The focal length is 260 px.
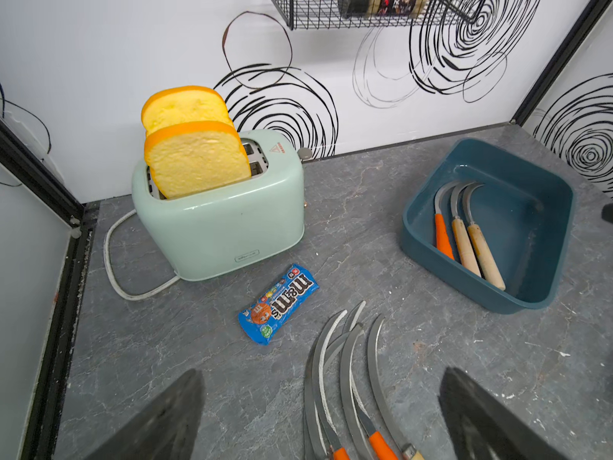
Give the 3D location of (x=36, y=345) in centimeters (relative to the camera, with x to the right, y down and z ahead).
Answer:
(-40.8, 16.3, 41.3)

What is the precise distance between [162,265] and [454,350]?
1.608 feet

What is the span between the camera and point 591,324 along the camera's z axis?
0.402 metres

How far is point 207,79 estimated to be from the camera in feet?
1.568

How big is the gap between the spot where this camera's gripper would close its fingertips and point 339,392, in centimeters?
30.0

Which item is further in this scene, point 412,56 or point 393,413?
point 412,56

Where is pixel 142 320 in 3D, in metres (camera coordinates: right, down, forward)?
(-0.245, 0.127, 0.401)

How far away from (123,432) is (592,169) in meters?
1.001

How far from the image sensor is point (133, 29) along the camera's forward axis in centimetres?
40.5

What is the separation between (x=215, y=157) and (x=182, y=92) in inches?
3.20

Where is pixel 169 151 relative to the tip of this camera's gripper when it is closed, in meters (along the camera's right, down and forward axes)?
(-0.147, -0.127, 0.182)

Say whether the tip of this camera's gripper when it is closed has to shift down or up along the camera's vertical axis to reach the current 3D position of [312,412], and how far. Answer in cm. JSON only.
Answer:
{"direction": "down", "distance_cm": 16.9}

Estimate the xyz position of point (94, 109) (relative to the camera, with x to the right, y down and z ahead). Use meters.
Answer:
(-0.359, -0.192, 0.462)

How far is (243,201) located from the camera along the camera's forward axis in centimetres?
33.8

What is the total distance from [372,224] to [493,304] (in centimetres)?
23.7

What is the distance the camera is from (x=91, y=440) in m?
0.320

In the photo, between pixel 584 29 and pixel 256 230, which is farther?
pixel 584 29

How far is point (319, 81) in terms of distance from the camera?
53.8 centimetres

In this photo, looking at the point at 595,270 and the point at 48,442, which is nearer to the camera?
the point at 48,442

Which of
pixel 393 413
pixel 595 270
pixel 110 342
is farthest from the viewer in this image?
pixel 595 270

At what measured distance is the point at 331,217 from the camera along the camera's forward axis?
521 millimetres

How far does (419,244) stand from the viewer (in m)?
0.409

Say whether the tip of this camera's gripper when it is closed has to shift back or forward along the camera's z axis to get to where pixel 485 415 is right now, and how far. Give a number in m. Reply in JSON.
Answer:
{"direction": "back", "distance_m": 0.029}

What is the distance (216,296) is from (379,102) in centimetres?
53.3

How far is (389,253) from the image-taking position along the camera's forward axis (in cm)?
47.5

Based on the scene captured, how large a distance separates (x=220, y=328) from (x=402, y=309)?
11.36 inches

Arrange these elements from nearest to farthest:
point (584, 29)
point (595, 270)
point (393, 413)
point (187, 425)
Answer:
point (187, 425)
point (393, 413)
point (595, 270)
point (584, 29)
